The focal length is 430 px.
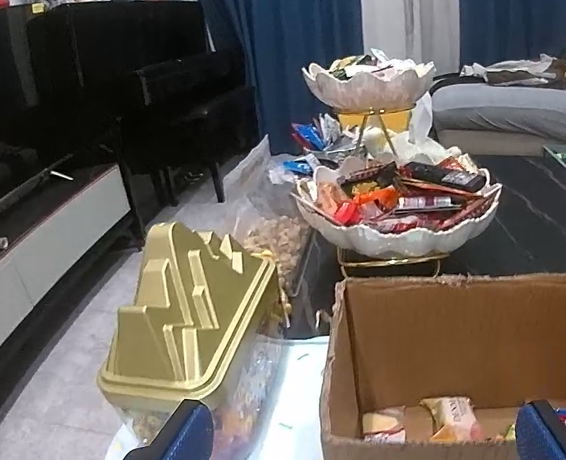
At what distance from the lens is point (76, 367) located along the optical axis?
1.17 metres

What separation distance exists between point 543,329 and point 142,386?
0.33 metres

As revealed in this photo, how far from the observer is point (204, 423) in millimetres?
106

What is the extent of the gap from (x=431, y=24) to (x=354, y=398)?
8.396 ft

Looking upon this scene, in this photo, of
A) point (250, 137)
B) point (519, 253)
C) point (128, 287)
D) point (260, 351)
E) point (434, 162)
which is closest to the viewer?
point (260, 351)

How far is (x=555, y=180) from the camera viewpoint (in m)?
0.83

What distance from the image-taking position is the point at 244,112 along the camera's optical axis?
250.0 centimetres

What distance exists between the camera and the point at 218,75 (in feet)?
7.38

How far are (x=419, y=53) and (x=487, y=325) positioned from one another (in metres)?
2.44

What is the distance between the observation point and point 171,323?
0.33 m

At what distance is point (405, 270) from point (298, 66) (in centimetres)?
217.2

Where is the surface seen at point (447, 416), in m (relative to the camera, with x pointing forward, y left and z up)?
(0.308, -0.131, -0.151)

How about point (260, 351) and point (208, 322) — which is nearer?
point (208, 322)

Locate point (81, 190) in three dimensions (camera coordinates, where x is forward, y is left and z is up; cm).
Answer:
(143.7, 73.1, 16.0)

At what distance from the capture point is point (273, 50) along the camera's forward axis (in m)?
2.50

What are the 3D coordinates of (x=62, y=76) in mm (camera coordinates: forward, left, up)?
(1561, 941, 656)

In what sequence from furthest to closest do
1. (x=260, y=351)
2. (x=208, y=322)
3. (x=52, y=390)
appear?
(x=52, y=390) → (x=260, y=351) → (x=208, y=322)

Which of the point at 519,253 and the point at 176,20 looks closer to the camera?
the point at 519,253

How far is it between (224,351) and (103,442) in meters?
0.80

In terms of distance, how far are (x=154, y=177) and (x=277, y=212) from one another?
163.9 cm

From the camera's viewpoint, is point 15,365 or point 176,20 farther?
point 176,20

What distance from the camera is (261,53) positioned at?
2518mm

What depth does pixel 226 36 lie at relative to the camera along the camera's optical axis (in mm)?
2610
